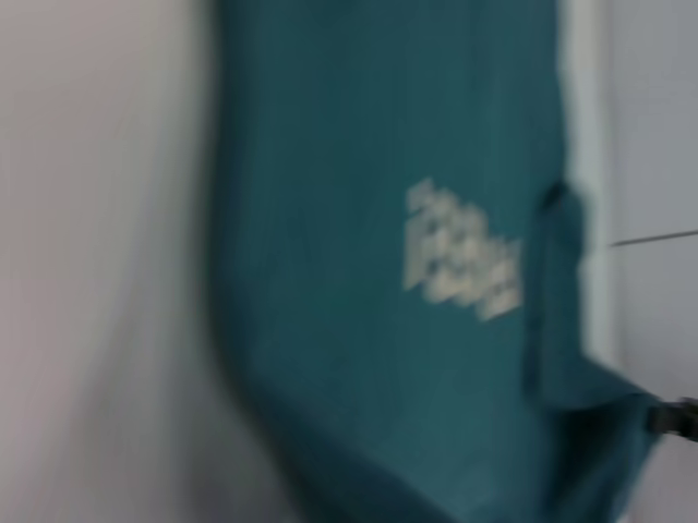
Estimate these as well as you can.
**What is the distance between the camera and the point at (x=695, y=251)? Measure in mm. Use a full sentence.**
From the viewpoint of this photo, the point at (x=695, y=251) is 825 millimetres away.

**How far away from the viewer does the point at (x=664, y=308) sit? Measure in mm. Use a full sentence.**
The distance between the lens and the point at (x=664, y=308) is 834 millimetres.

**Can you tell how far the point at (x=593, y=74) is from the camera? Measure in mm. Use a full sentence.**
The point at (x=593, y=74) appears at a camera distance of 661 millimetres.

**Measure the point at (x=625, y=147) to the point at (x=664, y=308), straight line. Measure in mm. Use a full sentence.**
Between the point at (x=625, y=147) and the point at (x=664, y=308), the distance is 207 millimetres.

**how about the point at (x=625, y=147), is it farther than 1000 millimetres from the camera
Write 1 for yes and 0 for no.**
0

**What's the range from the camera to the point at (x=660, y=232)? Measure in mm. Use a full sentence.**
The point at (x=660, y=232) has a depth from the camera of 849 millimetres.

